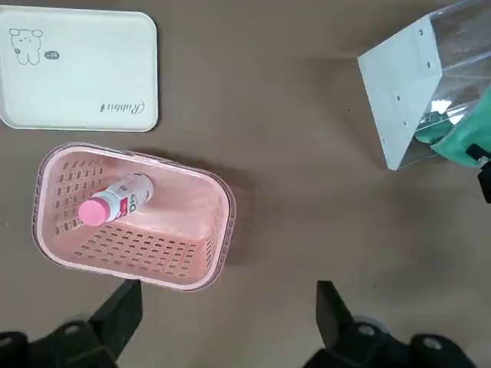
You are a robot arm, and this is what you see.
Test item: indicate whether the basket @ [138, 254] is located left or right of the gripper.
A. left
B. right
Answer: A. left
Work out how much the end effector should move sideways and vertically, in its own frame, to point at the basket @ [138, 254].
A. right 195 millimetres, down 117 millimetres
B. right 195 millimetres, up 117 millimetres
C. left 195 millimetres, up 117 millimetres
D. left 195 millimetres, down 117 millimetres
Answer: D. left 195 millimetres, down 117 millimetres
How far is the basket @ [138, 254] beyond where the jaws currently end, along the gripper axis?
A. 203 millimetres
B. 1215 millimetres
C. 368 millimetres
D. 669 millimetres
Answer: C. 368 millimetres
